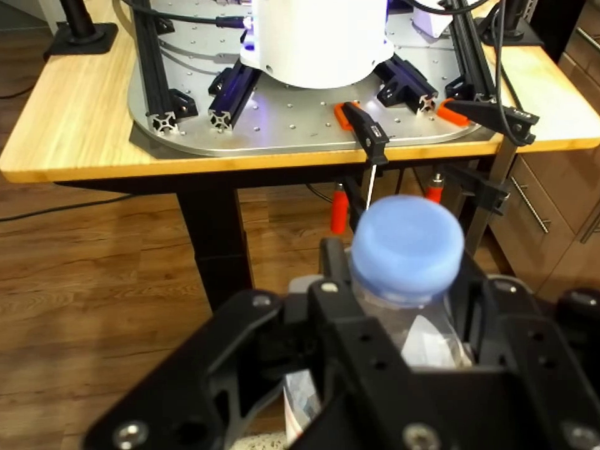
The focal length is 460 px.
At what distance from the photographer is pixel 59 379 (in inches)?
49.84

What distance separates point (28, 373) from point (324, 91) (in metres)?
1.205

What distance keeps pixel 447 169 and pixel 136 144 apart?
0.373 metres

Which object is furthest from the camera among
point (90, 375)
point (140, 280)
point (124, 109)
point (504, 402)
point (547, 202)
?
point (140, 280)

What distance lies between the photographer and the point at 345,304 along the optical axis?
4.72 inches

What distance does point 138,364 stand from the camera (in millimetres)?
1288

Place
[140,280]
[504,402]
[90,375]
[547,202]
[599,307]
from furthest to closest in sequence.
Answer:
[140,280], [90,375], [547,202], [599,307], [504,402]

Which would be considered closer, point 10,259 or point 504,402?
point 504,402

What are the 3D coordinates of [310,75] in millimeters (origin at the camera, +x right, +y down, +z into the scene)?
(12, -165, 507)

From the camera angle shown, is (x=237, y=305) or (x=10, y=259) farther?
(x=10, y=259)

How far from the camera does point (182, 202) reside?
61.0 cm

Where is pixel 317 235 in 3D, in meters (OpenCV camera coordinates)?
(0.062, 0.038, 1.581)

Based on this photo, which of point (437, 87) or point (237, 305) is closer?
point (237, 305)

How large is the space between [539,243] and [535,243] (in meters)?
0.020

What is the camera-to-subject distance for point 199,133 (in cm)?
50.5

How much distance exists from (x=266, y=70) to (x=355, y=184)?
171 millimetres

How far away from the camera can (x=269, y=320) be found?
115 millimetres

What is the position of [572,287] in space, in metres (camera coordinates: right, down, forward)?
(0.647, 0.148, 1.076)

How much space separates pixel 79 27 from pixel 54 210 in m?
1.215

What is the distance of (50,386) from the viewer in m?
1.253

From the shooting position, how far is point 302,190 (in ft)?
5.658

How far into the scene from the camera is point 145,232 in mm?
1607

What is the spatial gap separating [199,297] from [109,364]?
308 millimetres
